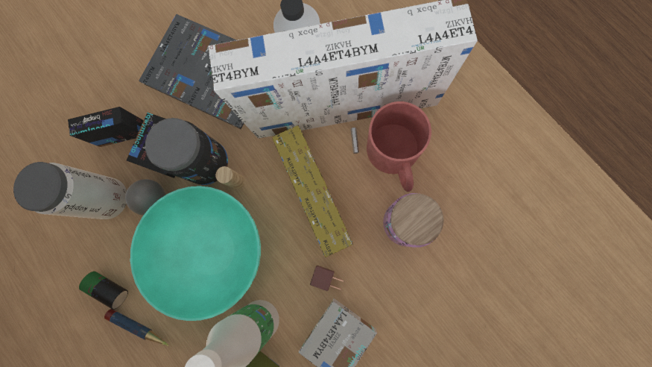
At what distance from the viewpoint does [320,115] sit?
56.3 cm

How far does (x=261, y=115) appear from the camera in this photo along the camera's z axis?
0.525 meters

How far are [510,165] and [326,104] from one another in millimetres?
306

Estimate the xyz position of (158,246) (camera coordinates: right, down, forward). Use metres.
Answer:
(-0.258, 0.097, 0.581)

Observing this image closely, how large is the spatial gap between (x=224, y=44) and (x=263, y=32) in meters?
0.242

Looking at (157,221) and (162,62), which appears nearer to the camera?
(157,221)

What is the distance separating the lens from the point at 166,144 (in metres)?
0.499

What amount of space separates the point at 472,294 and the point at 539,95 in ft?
3.243

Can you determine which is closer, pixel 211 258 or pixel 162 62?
pixel 211 258

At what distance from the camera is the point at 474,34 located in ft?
1.355

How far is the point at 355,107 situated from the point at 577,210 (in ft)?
1.220

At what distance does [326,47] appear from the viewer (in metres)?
0.423

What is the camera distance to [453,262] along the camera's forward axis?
0.572 m

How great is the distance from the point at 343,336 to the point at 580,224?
1.291ft

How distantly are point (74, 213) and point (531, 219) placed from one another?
2.184ft

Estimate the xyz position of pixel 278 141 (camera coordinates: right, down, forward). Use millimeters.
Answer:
(-73, -65, 580)

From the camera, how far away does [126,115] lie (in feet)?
1.918

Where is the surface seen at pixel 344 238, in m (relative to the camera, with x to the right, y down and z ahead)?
(0.027, 0.080, 0.551)

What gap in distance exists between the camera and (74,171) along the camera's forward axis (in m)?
0.512

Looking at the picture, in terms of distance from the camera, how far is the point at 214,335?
0.418 m
